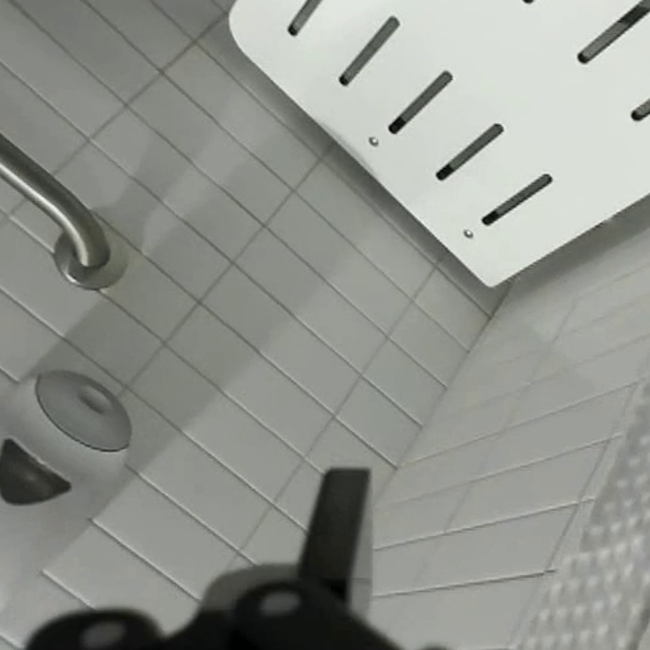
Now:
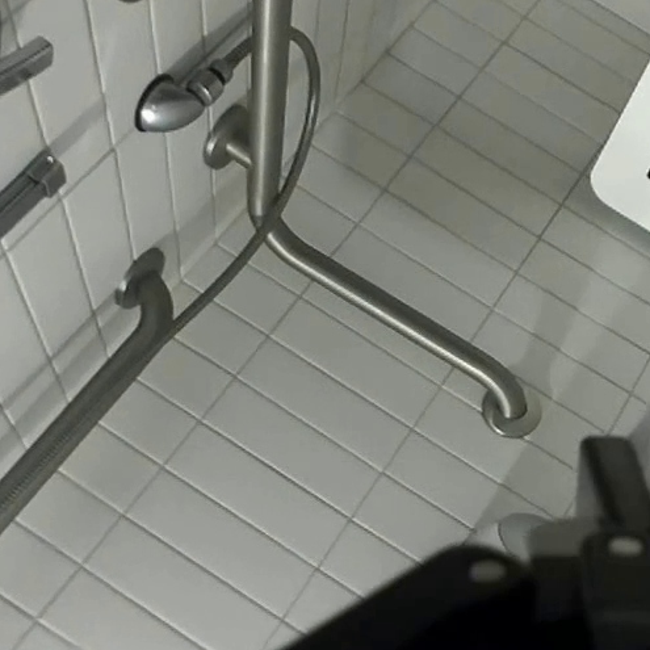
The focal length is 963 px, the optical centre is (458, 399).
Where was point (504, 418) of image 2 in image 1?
[81, 265]
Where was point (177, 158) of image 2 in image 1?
out of view
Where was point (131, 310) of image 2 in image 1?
out of view
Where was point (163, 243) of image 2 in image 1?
out of view
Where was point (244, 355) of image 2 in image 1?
out of view
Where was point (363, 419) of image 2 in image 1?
out of view
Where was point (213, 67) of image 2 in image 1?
out of view
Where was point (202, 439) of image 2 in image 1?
out of view
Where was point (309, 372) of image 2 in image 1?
out of view
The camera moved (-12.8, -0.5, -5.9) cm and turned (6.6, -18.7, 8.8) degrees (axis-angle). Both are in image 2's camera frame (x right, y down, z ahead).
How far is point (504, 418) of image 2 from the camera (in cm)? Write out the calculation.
In image 1: (81, 265)
Lens distortion: small
Corrected for the turn = (81, 265) rotated by (-6.6, 18.7, -8.8) degrees = (407, 414)
Disparity in x = 407 - 504 = -97 px
Pixels from centre = 407 - 458 = -51 px
Depth = (focal length * move right - pixels from centre * move ahead) / disparity = (963 * (-12.8) - (-51) * (-5.9)) / (-97) = (-12326.4 - 300.9) / (-97) = -12627.3 / (-97) = 130.2 cm
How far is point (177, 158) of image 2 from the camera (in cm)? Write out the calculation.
In image 1: out of view, so can't triangulate
Depth by eye: about 101.1 cm
